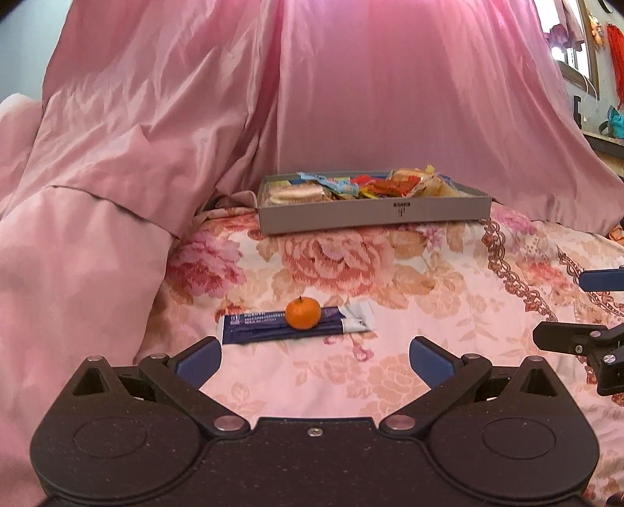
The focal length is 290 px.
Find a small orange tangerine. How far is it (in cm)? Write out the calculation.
Location: (303, 312)
Opposite edges: (285, 311), (321, 316)
Size in the image = √((321 - 285)² + (316 - 311)²) = 36 px
True size ≈ 3.6 cm
Distance = focal length × true size / size in the image = 290 × 3.6 / 36 = 29.0 cm
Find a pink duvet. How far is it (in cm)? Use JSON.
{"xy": [97, 234], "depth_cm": 22.0}
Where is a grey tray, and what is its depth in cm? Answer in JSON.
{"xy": [374, 216], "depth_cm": 36.6}
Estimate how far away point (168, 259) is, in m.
0.353
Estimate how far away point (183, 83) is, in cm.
46.3
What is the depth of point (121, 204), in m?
0.258
